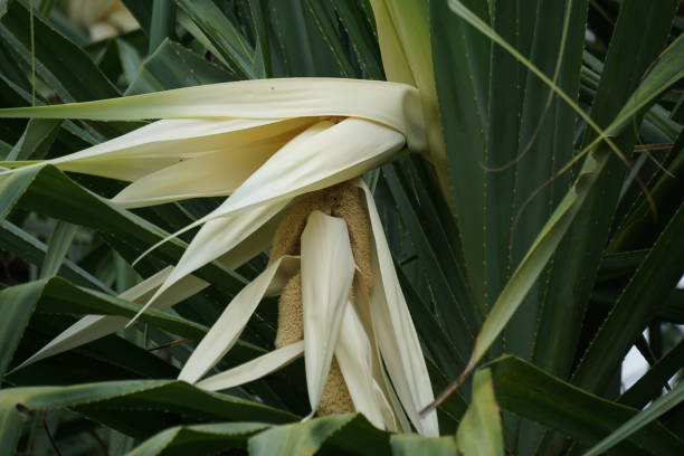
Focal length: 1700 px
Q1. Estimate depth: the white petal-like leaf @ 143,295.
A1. 1.70 m

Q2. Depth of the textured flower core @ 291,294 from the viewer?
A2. 1.62 m

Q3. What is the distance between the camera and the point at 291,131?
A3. 1.70 m

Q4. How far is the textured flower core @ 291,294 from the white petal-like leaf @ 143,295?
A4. 0.17 m

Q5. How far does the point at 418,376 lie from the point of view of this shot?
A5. 1.58 m

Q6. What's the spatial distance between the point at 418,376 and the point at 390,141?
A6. 0.26 m

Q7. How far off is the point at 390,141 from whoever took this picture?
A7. 1.70 m

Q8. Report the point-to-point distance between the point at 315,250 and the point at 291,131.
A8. 0.14 m

